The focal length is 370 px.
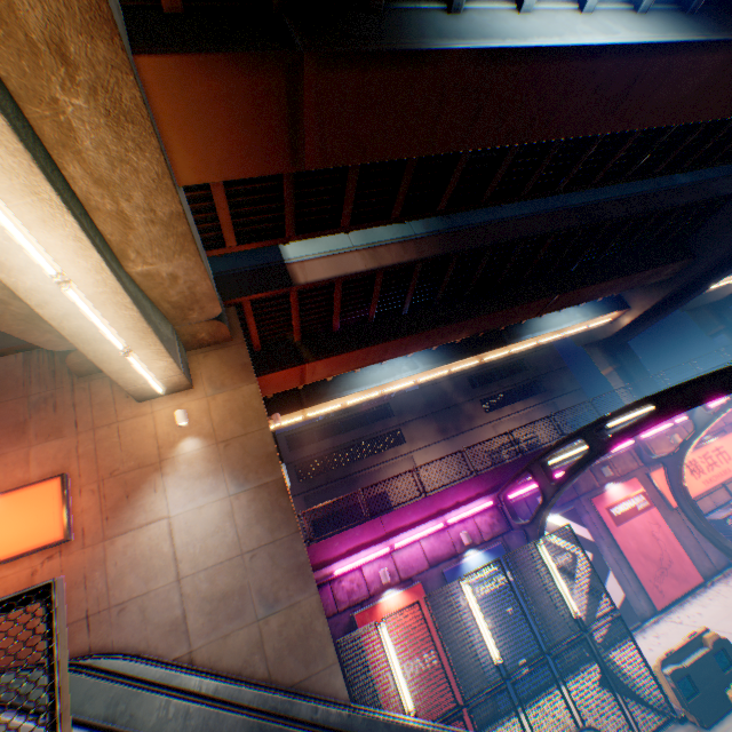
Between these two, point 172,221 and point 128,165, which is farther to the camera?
point 172,221

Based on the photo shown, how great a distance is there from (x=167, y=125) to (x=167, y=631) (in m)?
10.4

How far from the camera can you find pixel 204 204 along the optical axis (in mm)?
9352

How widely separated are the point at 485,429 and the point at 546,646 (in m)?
30.6

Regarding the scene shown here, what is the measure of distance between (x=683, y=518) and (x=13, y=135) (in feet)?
76.1

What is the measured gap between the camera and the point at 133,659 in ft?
25.3

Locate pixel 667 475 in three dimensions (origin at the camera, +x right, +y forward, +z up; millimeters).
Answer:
(12454, 15125, -4514)

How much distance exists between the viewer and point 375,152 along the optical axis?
800cm

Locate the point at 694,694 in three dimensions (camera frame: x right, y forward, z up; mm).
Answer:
(7981, 8883, -7981)

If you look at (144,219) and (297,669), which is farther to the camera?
(297,669)

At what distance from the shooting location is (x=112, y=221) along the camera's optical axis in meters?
6.29

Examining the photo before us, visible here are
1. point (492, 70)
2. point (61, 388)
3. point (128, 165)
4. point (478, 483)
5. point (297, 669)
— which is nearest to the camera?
point (128, 165)

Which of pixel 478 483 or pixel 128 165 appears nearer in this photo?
pixel 128 165

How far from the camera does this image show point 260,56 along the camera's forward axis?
18.9ft

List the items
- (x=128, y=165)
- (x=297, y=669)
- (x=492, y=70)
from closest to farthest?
(x=128, y=165) → (x=492, y=70) → (x=297, y=669)

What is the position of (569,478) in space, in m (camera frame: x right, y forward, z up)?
(5.72, 10.32, -3.18)

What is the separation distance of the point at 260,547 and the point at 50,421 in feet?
22.1

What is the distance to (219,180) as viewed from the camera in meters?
7.23

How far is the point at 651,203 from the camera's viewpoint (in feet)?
61.6

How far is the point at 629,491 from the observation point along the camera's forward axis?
15.9 m

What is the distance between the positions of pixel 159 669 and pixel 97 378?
7642mm

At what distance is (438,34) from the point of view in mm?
6863

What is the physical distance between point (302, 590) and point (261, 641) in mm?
1325
